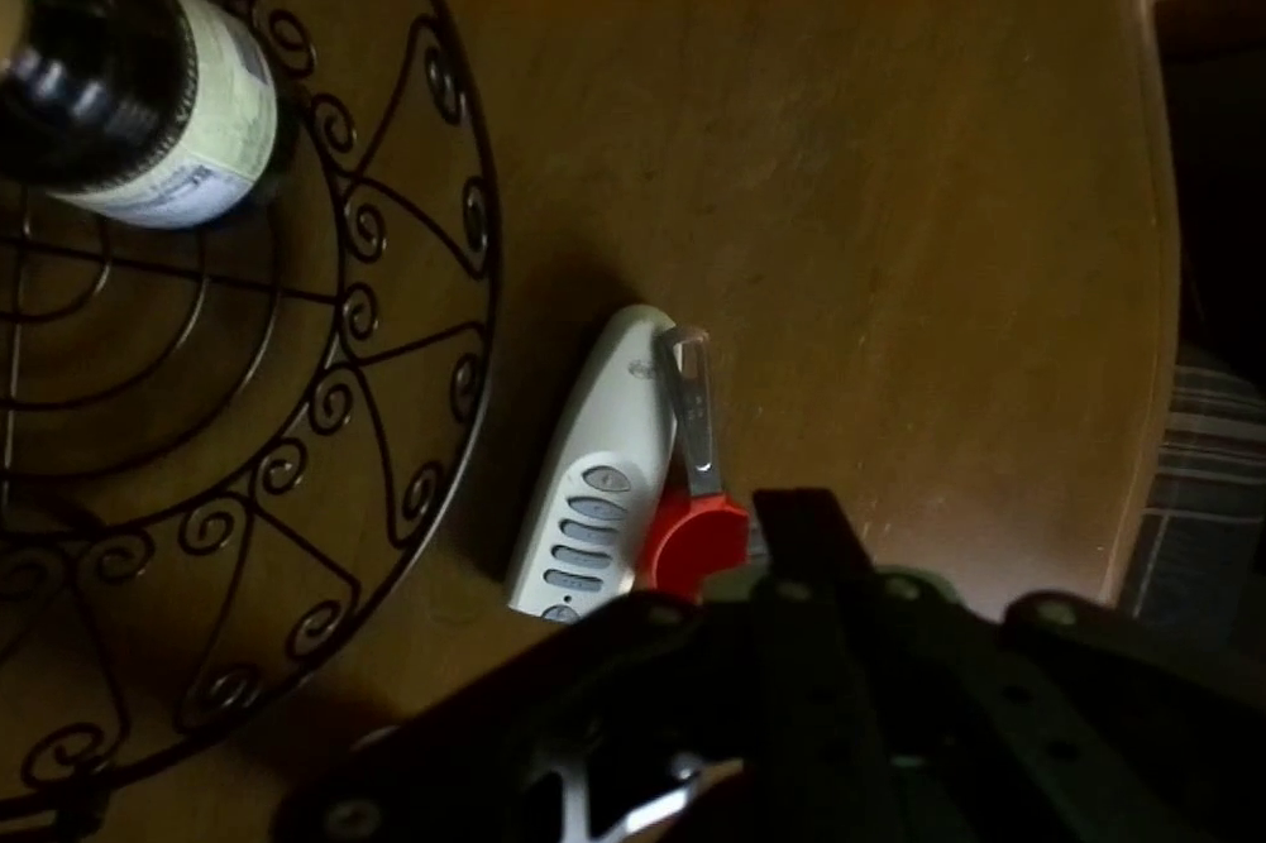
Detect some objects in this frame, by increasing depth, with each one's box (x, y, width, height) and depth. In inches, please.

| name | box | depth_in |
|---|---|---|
| white remote control | [508, 305, 166, 317] | 14.6 |
| red measuring scoop | [637, 326, 113, 273] | 14.9 |

